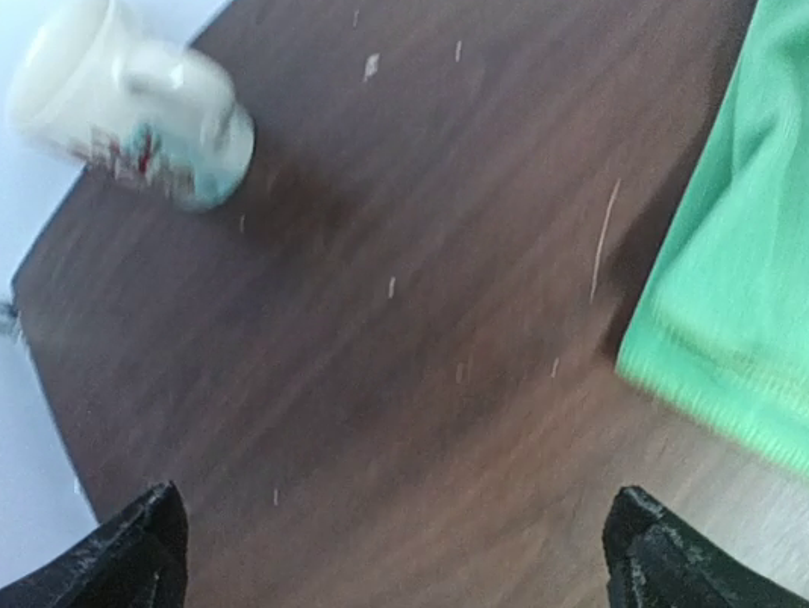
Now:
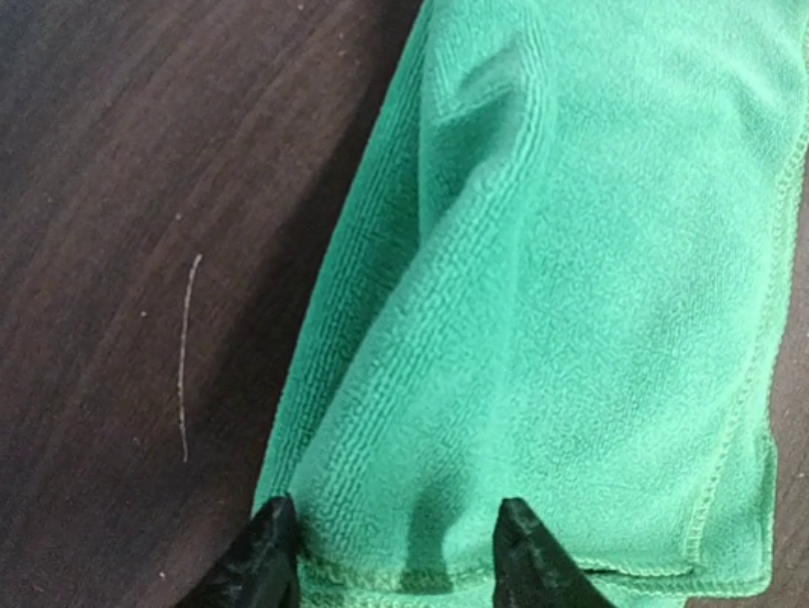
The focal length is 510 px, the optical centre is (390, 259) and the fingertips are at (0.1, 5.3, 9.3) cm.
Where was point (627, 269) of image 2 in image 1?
out of view
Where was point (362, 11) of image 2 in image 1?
[704, 68]
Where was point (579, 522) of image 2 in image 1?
[806, 365]
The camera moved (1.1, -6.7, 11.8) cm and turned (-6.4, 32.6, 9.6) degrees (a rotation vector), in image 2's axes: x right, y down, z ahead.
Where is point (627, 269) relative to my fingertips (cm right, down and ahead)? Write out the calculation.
Same point in image 1: out of view, so can't triangulate
Depth by eye ≈ 12.9 cm
Right of the camera ≈ 6.5 cm
Down from the camera ≈ 0.3 cm
Offset = (right, down, depth) - fingertips = (6.5, 0.3, 12.9) - (0.1, 5.3, 9.3) = (6.4, -5.0, 3.6) cm
Would closing now pinch that exact spot? no
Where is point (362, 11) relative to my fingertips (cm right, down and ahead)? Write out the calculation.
Same point in image 1: (704, 68)
Lens distortion: too large to triangulate
Depth by eye ≈ 14.0 cm
Right of the camera ≈ -0.8 cm
Down from the camera ≈ -7.4 cm
Offset = (right, down, depth) - fingertips = (-0.8, -7.4, 14.0) - (0.1, 5.3, 9.3) = (-0.9, -12.7, 4.7) cm
Would closing now pinch that exact spot? no
